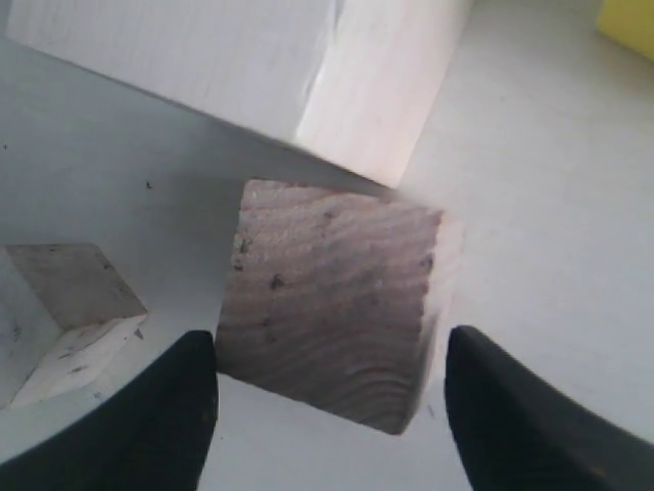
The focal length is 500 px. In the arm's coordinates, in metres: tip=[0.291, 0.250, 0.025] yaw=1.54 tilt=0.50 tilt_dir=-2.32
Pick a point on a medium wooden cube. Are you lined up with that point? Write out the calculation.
Medium wooden cube: at (332, 308)
Going straight down, the gripper lands at: (331, 366)
Error right in the picture ≈ 0.002 m
Error up in the picture ≈ 0.015 m
Picture right, in the arm's axes = (cos(yaw), sin(yaw)) = (cos(1.54), sin(1.54)) = (0.031, 1.000)
Picture up, in the arm's axes = (-sin(yaw), cos(yaw)) = (-1.000, 0.031)
Move = error right × picture right + error up × picture up = 0.002 × (0.031, 1.000) + 0.015 × (-1.000, 0.031) = (-0.015, 0.002) m
New position = tip + move = (0.291, 0.250) + (-0.015, 0.002) = (0.276, 0.252) m
Length of the move = √((-0.015)² + 0.002²) = 0.015 m
Lined up (within 0.02 m)? 0.015 < 0.02, so yes
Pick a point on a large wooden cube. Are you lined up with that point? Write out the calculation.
Large wooden cube: at (257, 72)
Going straight down, the gripper lands at: (331, 366)
Error right in the picture ≈ -0.004 m
Error up in the picture ≈ 0.061 m
Picture right, in the arm's axes = (cos(yaw), sin(yaw)) = (cos(1.54), sin(1.54)) = (0.031, 1.000)
Picture up, in the arm's axes = (-sin(yaw), cos(yaw)) = (-1.000, 0.031)
Move = error right × picture right + error up × picture up = -0.004 × (0.031, 1.000) + 0.061 × (-1.000, 0.031) = (-0.061, -0.002) m
New position = tip + move = (0.291, 0.250) + (-0.061, -0.002) = (0.230, 0.248) m
Length of the move = √((-0.061)² + (-0.002)²) = 0.061 m
Lined up (within 0.02 m)? 0.061 ≥ 0.02, so no
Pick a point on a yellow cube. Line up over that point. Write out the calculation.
Yellow cube: at (628, 25)
Going straight down, the gripper lands at: (331, 366)
Error right in the picture ≈ 0.063 m
Error up in the picture ≈ 0.084 m
Picture right, in the arm's axes = (cos(yaw), sin(yaw)) = (cos(1.54), sin(1.54)) = (0.031, 1.000)
Picture up, in the arm's axes = (-sin(yaw), cos(yaw)) = (-1.000, 0.031)
Move = error right × picture right + error up × picture up = 0.063 × (0.031, 1.000) + 0.084 × (-1.000, 0.031) = (-0.082, 0.066) m
New position = tip + move = (0.291, 0.250) + (-0.082, 0.066) = (0.209, 0.316) m
Length of the move = √((-0.082)² + 0.066²) = 0.105 m
Lined up to begin with (within 0.02 m)? 0.105 ≥ 0.02, so no
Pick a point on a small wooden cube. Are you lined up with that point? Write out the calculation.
Small wooden cube: at (66, 312)
Going straight down, the gripper lands at: (331, 366)
Error right in the picture ≈ -0.096 m
Error up in the picture ≈ 0.002 m
Picture right, in the arm's axes = (cos(yaw), sin(yaw)) = (cos(1.54), sin(1.54)) = (0.031, 1.000)
Picture up, in the arm's axes = (-sin(yaw), cos(yaw)) = (-1.000, 0.031)
Move = error right × picture right + error up × picture up = -0.096 × (0.031, 1.000) + 0.002 × (-1.000, 0.031) = (-0.005, -0.096) m
New position = tip + move = (0.291, 0.250) + (-0.005, -0.096) = (0.286, 0.154) m
Length of the move = √((-0.005)² + (-0.096)²) = 0.096 m
Lined up (within 0.02 m)? 0.096 ≥ 0.02, so no
